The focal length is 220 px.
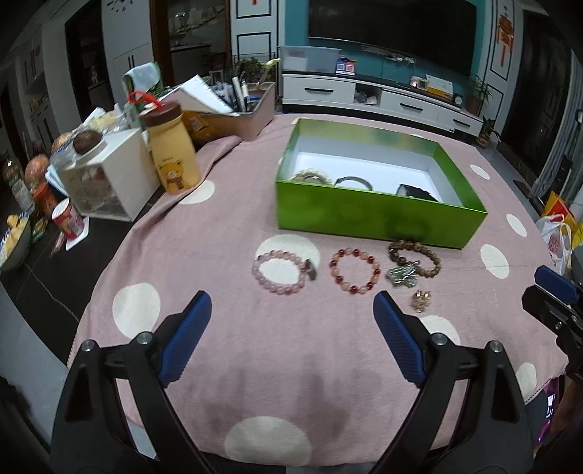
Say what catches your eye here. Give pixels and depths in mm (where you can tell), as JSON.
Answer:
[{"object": "yellow bear bottle", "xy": [174, 150], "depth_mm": 283}, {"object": "green box", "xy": [378, 215], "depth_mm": 241}, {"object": "pale pink bead bracelet", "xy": [281, 272]}, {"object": "bag", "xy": [555, 237]}, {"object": "white basket", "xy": [106, 179], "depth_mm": 227}, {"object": "red bead bracelet", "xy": [355, 270]}]

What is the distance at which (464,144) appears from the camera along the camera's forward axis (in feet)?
1.769

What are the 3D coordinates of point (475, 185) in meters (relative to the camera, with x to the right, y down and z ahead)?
(0.425, -0.105, 0.381)

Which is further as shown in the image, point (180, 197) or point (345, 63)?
point (345, 63)

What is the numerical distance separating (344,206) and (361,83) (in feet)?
5.867

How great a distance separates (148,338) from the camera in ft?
0.210

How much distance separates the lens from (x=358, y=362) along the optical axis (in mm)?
174

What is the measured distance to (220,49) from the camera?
104.49 inches

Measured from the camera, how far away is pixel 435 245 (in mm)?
264

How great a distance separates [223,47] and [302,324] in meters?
4.100

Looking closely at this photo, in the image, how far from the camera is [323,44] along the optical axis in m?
1.482

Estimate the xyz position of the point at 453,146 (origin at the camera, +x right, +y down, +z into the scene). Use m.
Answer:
(0.490, -0.257, 0.515)

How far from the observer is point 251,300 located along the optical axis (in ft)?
0.709

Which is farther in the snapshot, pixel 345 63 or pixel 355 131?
pixel 345 63

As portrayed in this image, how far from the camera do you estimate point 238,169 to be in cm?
37.5

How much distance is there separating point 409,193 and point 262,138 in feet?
1.076

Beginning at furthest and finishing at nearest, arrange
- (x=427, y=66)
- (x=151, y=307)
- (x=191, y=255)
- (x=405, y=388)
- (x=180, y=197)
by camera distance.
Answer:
(x=427, y=66) > (x=180, y=197) > (x=191, y=255) > (x=151, y=307) > (x=405, y=388)
